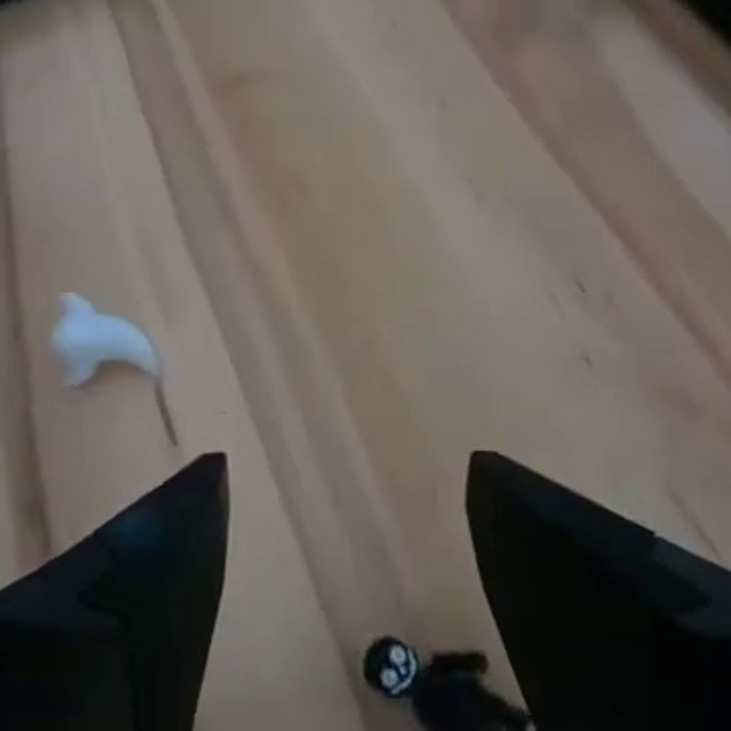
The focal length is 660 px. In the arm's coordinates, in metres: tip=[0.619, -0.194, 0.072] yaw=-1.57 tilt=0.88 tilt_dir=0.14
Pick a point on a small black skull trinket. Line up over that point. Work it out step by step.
Small black skull trinket: at (411, 667)
Spot straight below the gripper: (366, 564)
Offset right in the picture ≈ 0.008 m
Offset up in the picture ≈ -0.024 m
Picture right, in the arm's axes = (cos(yaw), sin(yaw)) = (cos(-1.57), sin(-1.57)) = (0.001, -1.000)
Picture up, in the arm's axes = (-sin(yaw), cos(yaw)) = (1.000, 0.001)
Move = offset right × picture right + offset up × picture up = 0.008 × (0.001, -1.000) + (-0.024) × (1.000, 0.001) = (-0.024, -0.008) m
Goal = tip + move = (0.619, -0.194) + (-0.024, -0.008) = (0.595, -0.202) m
Length of the move = √((-0.024)² + (-0.008)²) = 0.025 m
Lined up before the move (within 0.02 m)? 0.025 ≥ 0.02, so no
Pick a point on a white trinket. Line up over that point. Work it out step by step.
White trinket: at (100, 342)
Spot straight below the gripper: (366, 564)
Offset right in the picture ≈ -0.075 m
Offset up in the picture ≈ 0.066 m
Picture right, in the arm's axes = (cos(yaw), sin(yaw)) = (cos(-1.57), sin(-1.57)) = (0.001, -1.000)
Picture up, in the arm's axes = (-sin(yaw), cos(yaw)) = (1.000, 0.001)
Move = offset right × picture right + offset up × picture up = -0.075 × (0.001, -1.000) + 0.066 × (1.000, 0.001) = (0.066, 0.075) m
Goal = tip + move = (0.619, -0.194) + (0.066, 0.075) = (0.685, -0.119) m
Length of the move = √(0.066² + 0.075²) = 0.100 m
Lined up before the move (within 0.02 m)? 0.100 ≥ 0.02, so no
